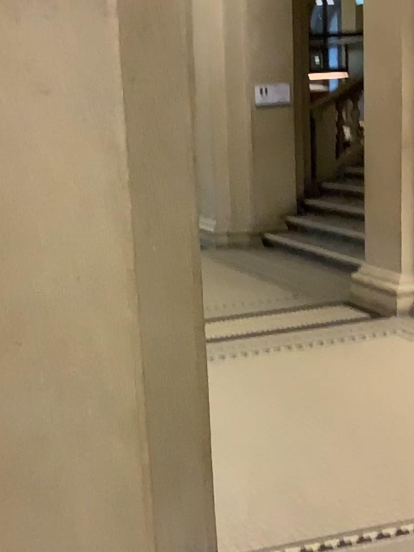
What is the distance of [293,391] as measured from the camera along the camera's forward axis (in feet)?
16.3

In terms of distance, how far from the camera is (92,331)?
5.52 feet

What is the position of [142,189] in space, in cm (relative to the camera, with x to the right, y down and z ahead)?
(-13, -18, 184)

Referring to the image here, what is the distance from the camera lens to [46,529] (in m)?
1.73

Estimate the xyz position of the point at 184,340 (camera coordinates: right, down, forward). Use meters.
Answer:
(-0.05, 0.14, 1.89)

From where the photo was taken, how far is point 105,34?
1.61 m

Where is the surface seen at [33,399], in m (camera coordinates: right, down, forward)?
(-0.33, 0.23, 1.67)

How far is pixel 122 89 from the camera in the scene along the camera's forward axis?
5.75 feet

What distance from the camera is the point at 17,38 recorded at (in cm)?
156

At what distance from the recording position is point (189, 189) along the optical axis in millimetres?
1863

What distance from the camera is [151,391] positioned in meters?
1.86

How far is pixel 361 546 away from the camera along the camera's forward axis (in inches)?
128
